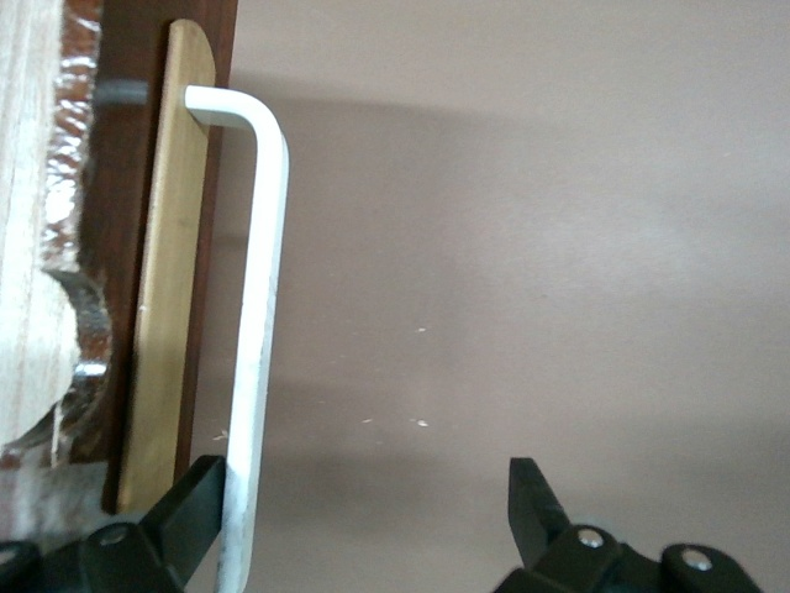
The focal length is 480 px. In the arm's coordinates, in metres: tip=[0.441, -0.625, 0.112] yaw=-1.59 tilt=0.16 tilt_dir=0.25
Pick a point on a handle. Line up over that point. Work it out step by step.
Handle: at (226, 108)
Spot straight below the gripper: (390, 420)
Gap right in the image ≈ -0.039 m
Gap up in the image ≈ 0.122 m
Image right, in the arm's axes = (cos(yaw), sin(yaw)) = (cos(-1.59), sin(-1.59)) = (-0.019, -1.000)
Image up, in the arm's axes = (-sin(yaw), cos(yaw)) = (1.000, -0.019)
Move = gap right × image right + gap up × image up = -0.039 × (-0.019, -1.000) + 0.122 × (1.000, -0.019) = (0.123, 0.037) m
Target = tip + move = (0.441, -0.625) + (0.123, 0.037) = (0.564, -0.588) m
Distance to move = √(0.123² + 0.037²) = 0.128 m
Lined up before moving (within 0.02 m)? 0.128 ≥ 0.02, so no
